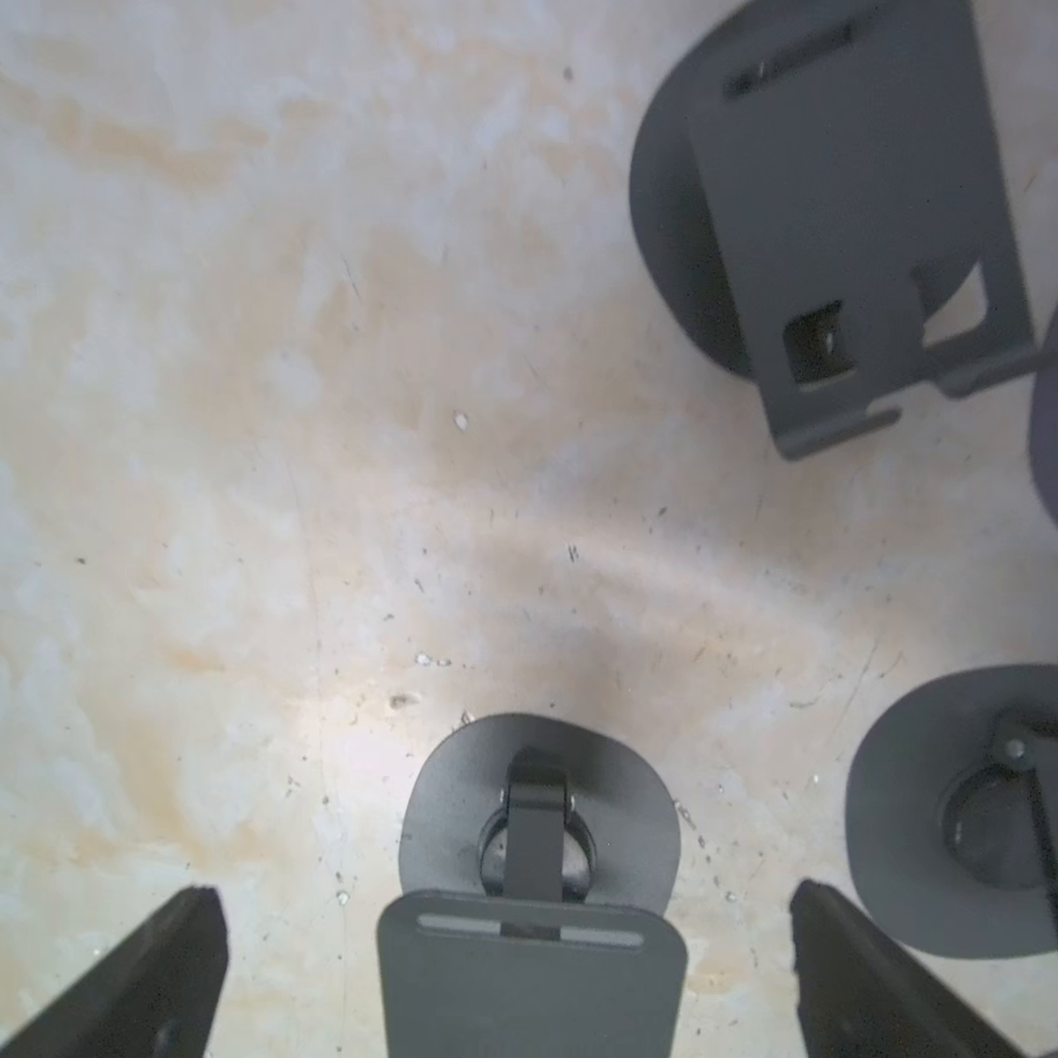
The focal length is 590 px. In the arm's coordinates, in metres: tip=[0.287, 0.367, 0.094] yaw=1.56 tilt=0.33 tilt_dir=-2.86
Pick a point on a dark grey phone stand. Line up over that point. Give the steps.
Dark grey phone stand: pixel (530, 945)
Where the gripper would land: (539, 707)
Error right in the image ≈ 0.002 m
Error up in the image ≈ -0.018 m
Image right, in the arm's axes = (cos(yaw), sin(yaw)) = (cos(1.56), sin(1.56)) = (0.011, 1.000)
Image up, in the arm's axes = (-sin(yaw), cos(yaw)) = (-1.000, 0.011)
Move = error right × image right + error up × image up = 0.002 × (0.011, 1.000) + (-0.018) × (-1.000, 0.011) = (0.018, 0.002) m
New position = tip + move = (0.287, 0.367) + (0.018, 0.002) = (0.305, 0.369) m
Length of the move = √(0.018² + 0.002²) = 0.018 m
Already lined up (within 0.02 m)? 0.018 < 0.02, so yes
